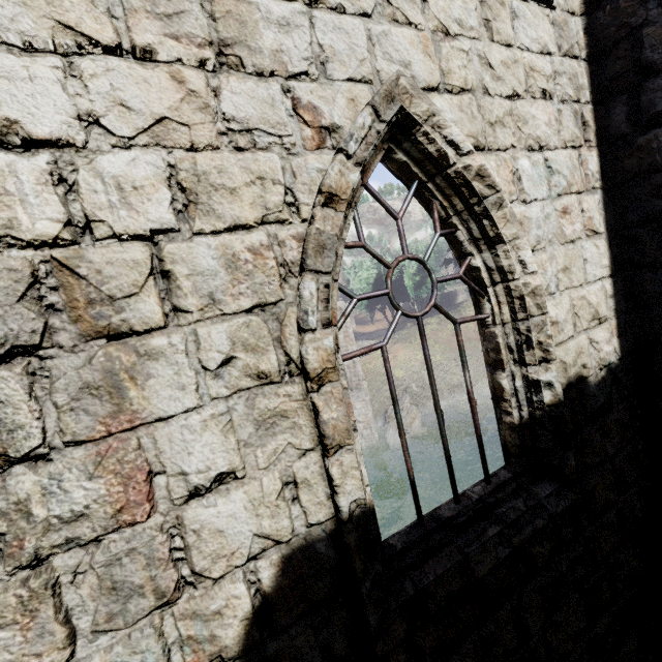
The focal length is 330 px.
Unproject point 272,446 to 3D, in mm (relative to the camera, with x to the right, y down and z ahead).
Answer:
(-307, 605, 1737)

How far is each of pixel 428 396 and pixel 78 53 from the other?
27.0m

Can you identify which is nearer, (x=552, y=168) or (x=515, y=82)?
(x=515, y=82)

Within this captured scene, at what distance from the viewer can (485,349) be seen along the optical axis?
9.94 feet

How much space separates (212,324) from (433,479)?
62.4ft

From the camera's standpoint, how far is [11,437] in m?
1.29

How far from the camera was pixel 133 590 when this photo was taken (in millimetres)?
1447

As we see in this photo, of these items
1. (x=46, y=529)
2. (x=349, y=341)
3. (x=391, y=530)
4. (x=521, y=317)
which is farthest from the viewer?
(x=349, y=341)

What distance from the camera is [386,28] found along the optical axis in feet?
7.11

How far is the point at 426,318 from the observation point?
43.7 meters

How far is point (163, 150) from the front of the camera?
1563 millimetres

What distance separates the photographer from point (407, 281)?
38.8 metres

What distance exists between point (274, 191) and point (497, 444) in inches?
830

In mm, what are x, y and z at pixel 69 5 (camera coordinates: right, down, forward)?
(-1123, -1399, 1424)

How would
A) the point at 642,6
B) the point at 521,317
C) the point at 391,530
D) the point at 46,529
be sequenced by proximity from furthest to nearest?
the point at 391,530, the point at 642,6, the point at 521,317, the point at 46,529

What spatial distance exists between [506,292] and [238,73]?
2.39 meters

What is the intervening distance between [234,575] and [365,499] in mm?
800

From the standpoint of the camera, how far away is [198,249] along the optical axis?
1613 mm

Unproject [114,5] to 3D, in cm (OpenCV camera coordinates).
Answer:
(-98, -147, 150)

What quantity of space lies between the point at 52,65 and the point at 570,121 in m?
3.87

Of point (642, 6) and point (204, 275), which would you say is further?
point (642, 6)

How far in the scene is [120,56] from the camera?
150 centimetres

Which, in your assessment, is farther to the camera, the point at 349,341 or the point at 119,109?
the point at 349,341
